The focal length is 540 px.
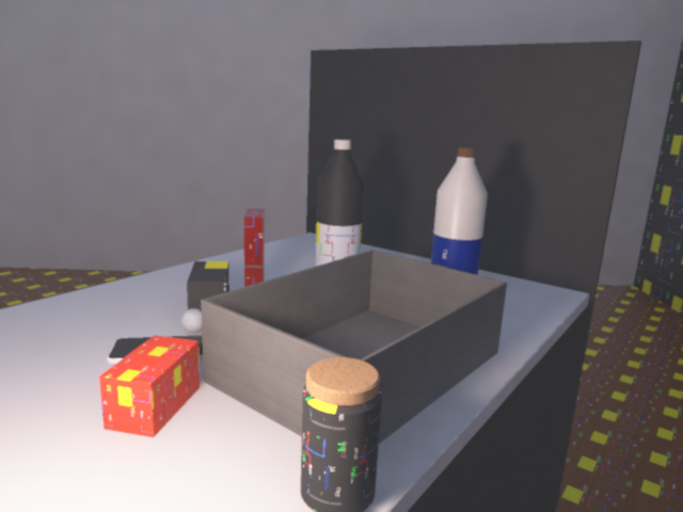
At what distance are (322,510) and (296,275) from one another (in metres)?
0.397

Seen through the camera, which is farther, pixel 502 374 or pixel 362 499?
pixel 502 374

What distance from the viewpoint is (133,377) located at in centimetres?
60.3

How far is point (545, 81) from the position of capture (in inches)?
44.90

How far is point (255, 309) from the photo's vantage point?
0.779 meters

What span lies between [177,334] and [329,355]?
40.3 centimetres

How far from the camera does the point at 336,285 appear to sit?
3.015 feet

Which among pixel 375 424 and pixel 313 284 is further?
pixel 313 284

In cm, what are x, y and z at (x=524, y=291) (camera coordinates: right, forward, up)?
(39.9, 116.7, -7.8)

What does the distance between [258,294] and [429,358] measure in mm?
264

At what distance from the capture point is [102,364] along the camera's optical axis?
772mm

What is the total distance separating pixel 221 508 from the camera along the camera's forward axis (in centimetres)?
50.9

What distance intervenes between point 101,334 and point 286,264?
0.507 metres

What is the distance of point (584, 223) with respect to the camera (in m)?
1.150

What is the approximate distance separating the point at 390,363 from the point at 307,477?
157 mm

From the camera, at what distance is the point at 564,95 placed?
3.690 feet

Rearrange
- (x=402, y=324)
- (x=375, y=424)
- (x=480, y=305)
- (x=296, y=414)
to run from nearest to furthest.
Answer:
1. (x=375, y=424)
2. (x=296, y=414)
3. (x=480, y=305)
4. (x=402, y=324)

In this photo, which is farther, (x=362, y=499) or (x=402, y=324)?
(x=402, y=324)

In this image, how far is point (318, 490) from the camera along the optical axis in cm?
49.4

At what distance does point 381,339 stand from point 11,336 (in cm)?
59.0

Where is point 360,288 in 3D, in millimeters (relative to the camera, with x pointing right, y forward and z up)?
(34, 976, -59)

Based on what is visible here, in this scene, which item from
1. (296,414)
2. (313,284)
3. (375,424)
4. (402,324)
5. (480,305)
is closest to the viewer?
(375,424)

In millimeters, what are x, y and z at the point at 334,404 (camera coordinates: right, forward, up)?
(-6, 469, -130)
